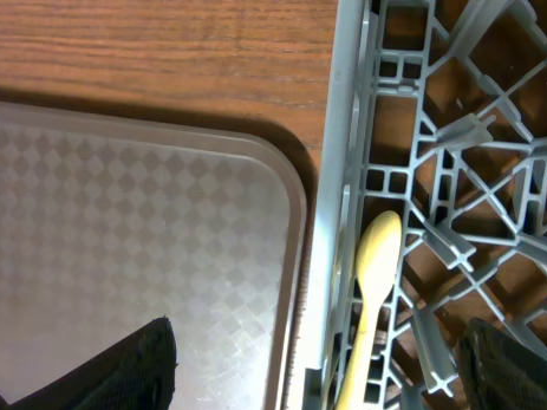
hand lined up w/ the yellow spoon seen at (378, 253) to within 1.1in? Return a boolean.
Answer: false
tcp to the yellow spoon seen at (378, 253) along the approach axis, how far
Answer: 11.4cm
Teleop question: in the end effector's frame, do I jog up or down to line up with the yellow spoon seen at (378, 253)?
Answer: down
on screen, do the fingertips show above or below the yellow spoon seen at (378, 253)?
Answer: below
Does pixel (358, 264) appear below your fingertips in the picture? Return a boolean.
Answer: false
